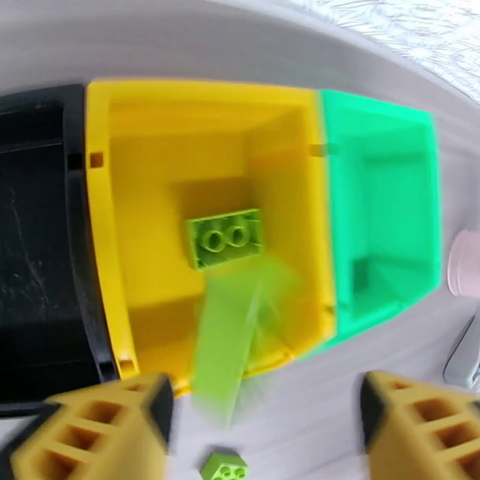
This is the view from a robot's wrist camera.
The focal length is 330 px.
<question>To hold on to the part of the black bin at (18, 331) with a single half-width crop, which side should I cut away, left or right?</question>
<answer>right</answer>
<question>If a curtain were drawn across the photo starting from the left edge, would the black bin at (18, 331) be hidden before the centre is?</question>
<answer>yes</answer>
